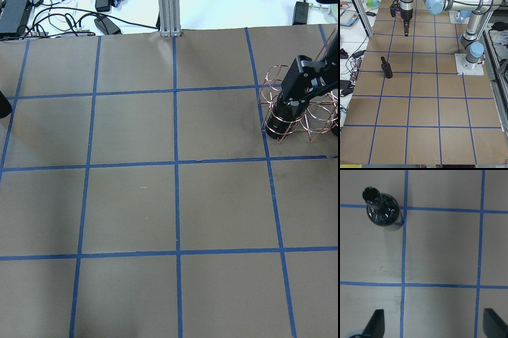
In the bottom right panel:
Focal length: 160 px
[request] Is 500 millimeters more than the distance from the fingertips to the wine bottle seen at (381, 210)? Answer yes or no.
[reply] yes
